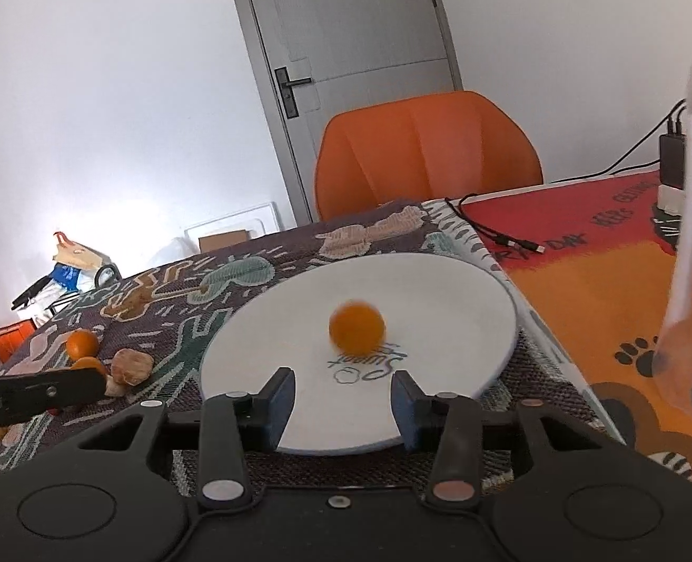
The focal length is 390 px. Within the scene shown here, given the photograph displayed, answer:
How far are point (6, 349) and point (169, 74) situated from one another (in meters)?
2.029

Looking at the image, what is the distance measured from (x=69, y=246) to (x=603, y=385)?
87.11 inches

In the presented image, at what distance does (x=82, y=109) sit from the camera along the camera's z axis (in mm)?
1484

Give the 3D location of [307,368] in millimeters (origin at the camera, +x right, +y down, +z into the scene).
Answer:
(-27, 62, 272)

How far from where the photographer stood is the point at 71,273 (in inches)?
63.79

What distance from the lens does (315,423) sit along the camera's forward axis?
0.214 metres

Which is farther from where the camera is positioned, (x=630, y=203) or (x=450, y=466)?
(x=630, y=203)

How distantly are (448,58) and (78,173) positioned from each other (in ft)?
6.176

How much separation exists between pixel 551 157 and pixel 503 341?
110.3 cm

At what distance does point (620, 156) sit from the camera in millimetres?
730

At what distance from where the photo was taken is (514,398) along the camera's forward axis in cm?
20.1

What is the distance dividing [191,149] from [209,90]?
28.3 cm

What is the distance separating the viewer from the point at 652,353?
0.668ft

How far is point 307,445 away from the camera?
6.76 inches

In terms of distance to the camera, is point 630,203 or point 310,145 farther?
point 310,145

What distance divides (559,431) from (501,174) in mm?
775

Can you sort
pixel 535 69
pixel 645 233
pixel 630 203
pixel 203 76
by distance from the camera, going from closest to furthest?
pixel 645 233, pixel 630 203, pixel 535 69, pixel 203 76

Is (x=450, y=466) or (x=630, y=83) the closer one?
(x=450, y=466)

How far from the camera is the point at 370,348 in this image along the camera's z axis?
26.6 centimetres

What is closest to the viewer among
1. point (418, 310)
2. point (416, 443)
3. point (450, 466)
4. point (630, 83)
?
point (450, 466)

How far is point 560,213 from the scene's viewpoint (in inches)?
17.32

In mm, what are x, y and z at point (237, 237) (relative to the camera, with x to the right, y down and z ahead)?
(-502, -204, 1765)

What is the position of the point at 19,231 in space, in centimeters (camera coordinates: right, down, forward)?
(-191.2, -29.4, 170.0)
